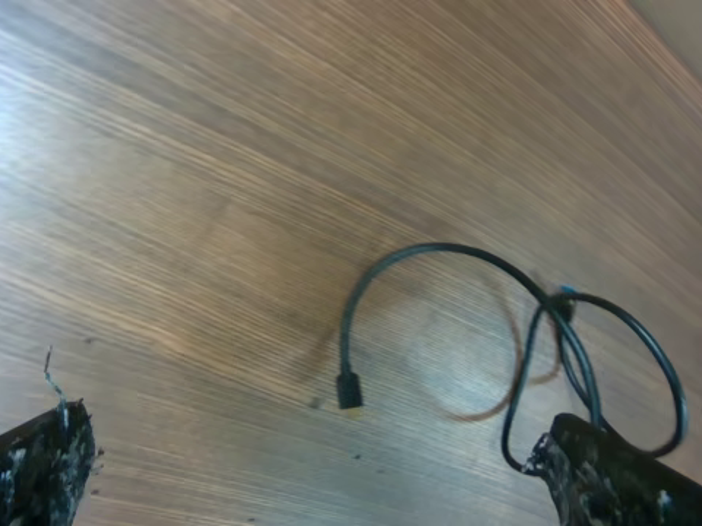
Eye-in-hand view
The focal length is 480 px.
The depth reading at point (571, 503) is 8.9 centimetres.
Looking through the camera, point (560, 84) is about 36.6 centimetres away.
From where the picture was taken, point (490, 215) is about 35.6 centimetres away.
